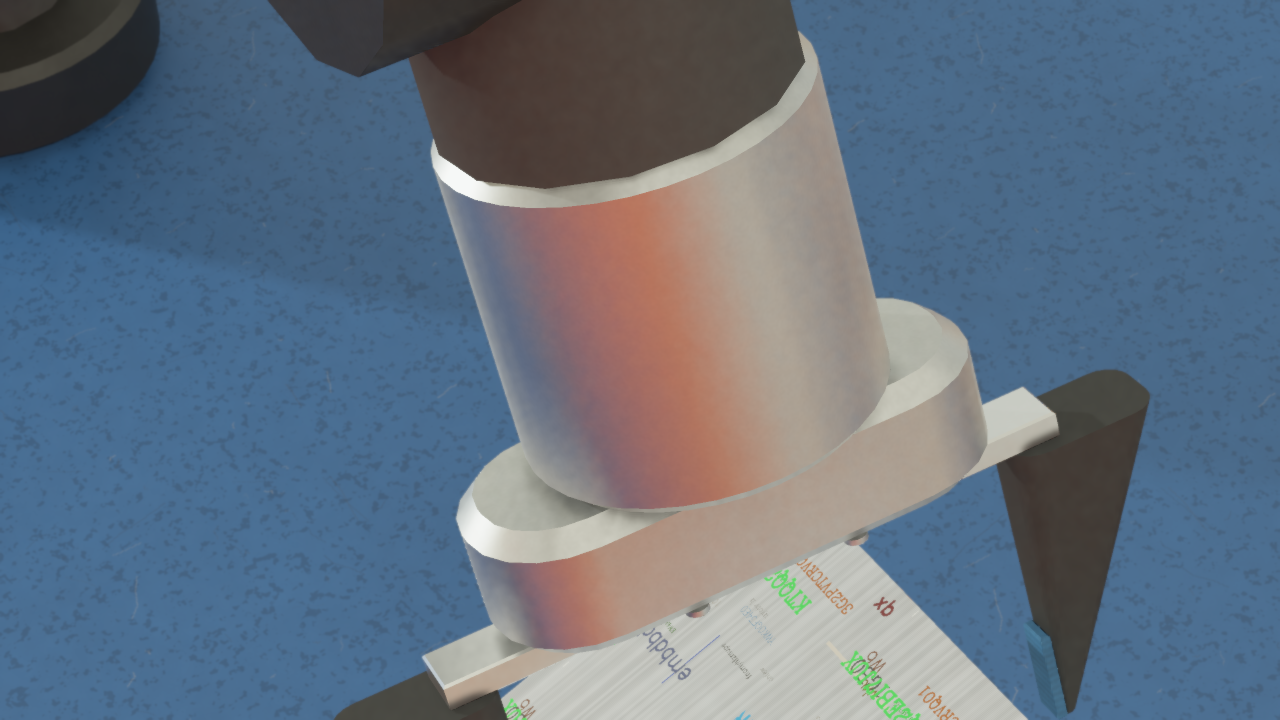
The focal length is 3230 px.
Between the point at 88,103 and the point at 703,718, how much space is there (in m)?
0.470

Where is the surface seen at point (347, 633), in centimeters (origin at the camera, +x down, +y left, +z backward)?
(7.8, 8.4, -92.7)

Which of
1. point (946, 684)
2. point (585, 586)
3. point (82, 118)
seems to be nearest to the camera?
point (585, 586)

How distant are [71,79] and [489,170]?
1.749 feet

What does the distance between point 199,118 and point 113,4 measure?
4.7 cm

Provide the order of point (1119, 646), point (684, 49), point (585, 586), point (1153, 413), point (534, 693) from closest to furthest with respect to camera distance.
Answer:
point (684, 49), point (585, 586), point (534, 693), point (1119, 646), point (1153, 413)

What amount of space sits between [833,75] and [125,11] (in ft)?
0.781

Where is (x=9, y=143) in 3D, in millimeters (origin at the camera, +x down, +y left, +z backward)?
(-72, 209, -1070)

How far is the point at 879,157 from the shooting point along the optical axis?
1.061 meters

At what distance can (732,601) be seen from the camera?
703mm

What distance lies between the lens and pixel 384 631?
3.040 ft

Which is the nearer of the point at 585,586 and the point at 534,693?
the point at 585,586

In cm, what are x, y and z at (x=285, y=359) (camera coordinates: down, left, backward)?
(0.0, 11.0, -100.6)

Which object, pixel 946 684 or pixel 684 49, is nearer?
pixel 684 49

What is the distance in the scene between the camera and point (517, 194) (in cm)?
55.9

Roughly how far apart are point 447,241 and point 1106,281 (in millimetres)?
210

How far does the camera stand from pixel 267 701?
0.910 metres

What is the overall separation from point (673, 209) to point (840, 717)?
5.83 inches

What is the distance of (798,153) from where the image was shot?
565 millimetres

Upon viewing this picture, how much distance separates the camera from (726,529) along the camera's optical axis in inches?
23.69

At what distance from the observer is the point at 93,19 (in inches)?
42.22

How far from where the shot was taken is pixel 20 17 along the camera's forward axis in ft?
3.509

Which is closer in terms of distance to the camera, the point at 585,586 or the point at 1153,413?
the point at 585,586
